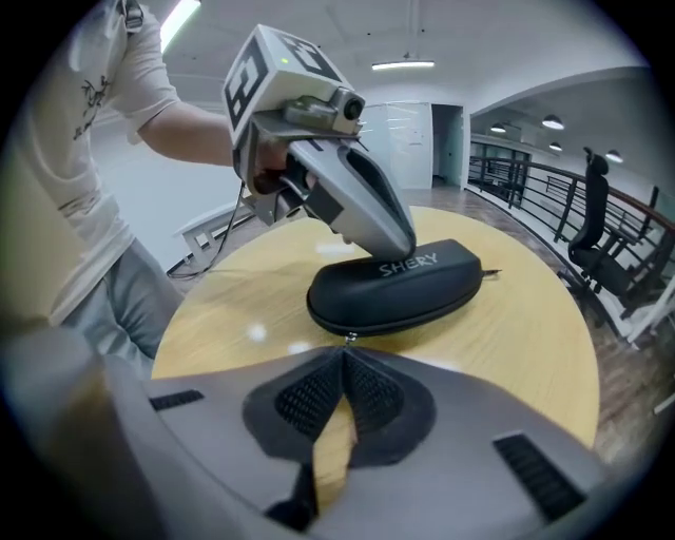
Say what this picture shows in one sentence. A person holds a gripper device against a black zippered case on a round wooden table, while another gripper's jaws are in the foreground.
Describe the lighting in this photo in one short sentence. The room is brightly lit by ceiling lights, which leave some reflections on the table.
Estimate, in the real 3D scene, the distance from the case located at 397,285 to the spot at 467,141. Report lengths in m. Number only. 5.18
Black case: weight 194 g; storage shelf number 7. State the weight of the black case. 194 g
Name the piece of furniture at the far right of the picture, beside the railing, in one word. Chair
